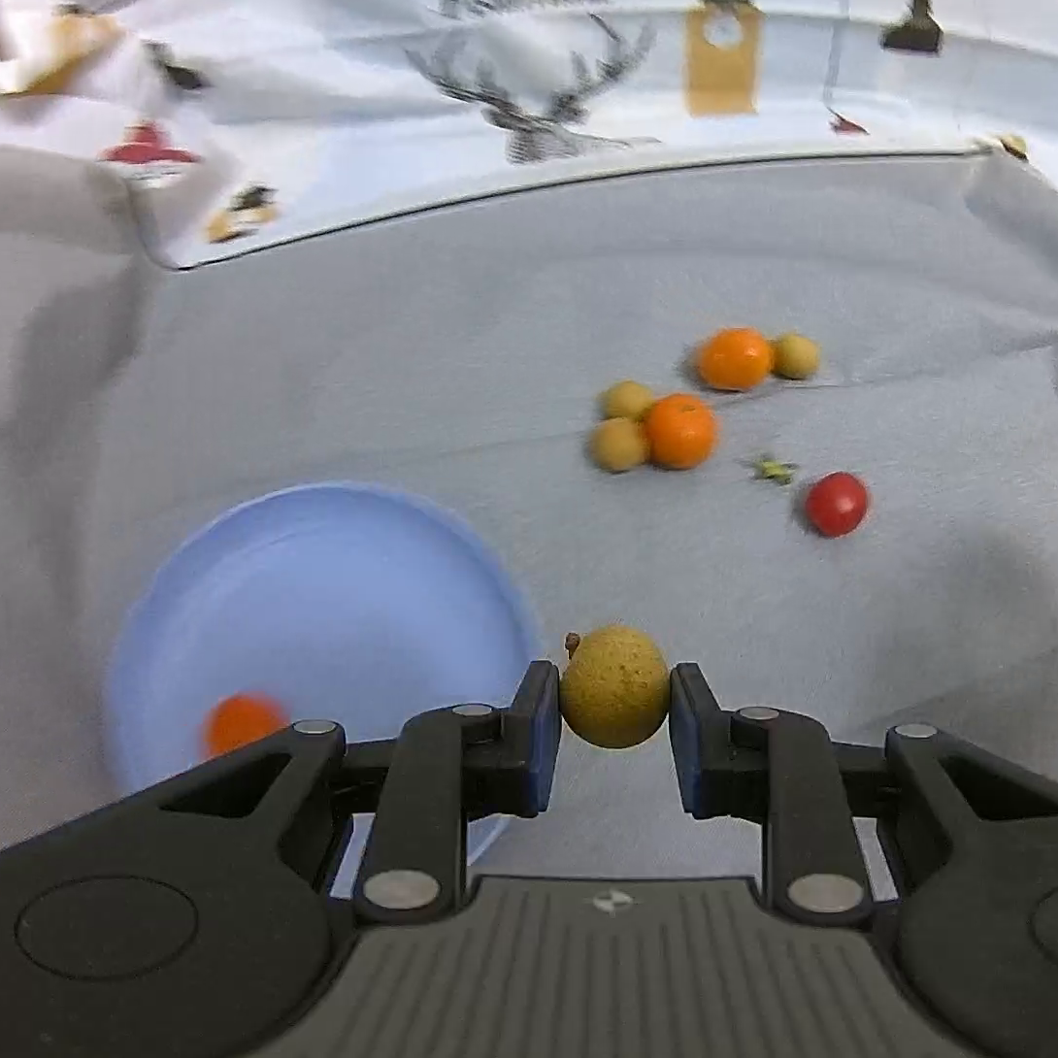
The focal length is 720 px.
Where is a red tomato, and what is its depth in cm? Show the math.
Pixel: (840, 502)
Endpoints: (814, 527), (860, 481)
Apparent size = sqrt((860 - 814)^2 + (527 - 481)^2) = 65 px
Actual size: about 3.3 cm
Depth = focal length * actual size / apparent size = 720 * 3.3 / 65 = 36.6 cm
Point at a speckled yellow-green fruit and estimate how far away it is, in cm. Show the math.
Pixel: (618, 677)
Endpoints: (614, 624), (614, 748)
Apparent size = 748 - 624 = 124 px
Actual size: about 2.4 cm
Depth = focal length * actual size / apparent size = 720 * 2.4 / 124 = 13.9 cm
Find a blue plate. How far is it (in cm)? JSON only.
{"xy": [354, 603], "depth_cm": 31.0}
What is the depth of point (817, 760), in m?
0.088
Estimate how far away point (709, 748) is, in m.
0.101
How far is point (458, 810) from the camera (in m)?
0.075
